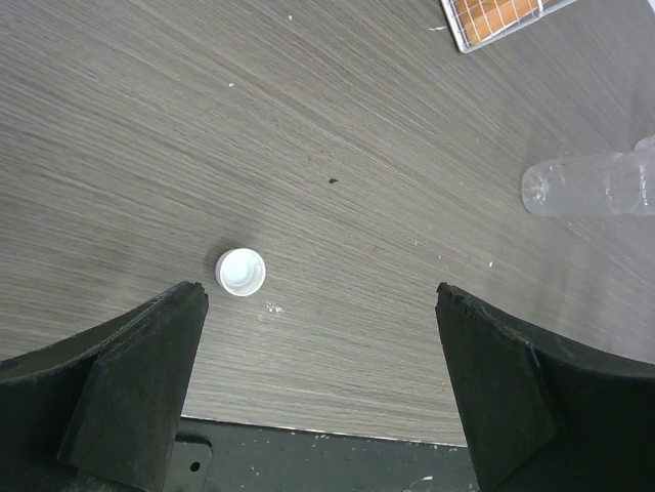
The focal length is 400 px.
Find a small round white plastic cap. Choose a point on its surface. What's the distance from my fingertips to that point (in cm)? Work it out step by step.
Where the fingertips would meet: pixel (319, 297), depth ≈ 14.9 cm
Small round white plastic cap: pixel (239, 267), depth ≈ 26.0 cm
Ahead = object depth − fingertip depth = 26.0 − 14.9 = 11.1 cm
Right of the fingertips ≈ -5.4 cm
Down from the fingertips ≈ -0.6 cm
Total distance = √(ahead² + right² + down²) = √(11.1² + (-5.4)² + (-0.6)²) = 12.4 cm
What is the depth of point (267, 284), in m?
0.287
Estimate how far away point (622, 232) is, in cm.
60.3
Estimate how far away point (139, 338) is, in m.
0.098
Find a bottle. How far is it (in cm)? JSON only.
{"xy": [612, 183], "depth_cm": 37.4}
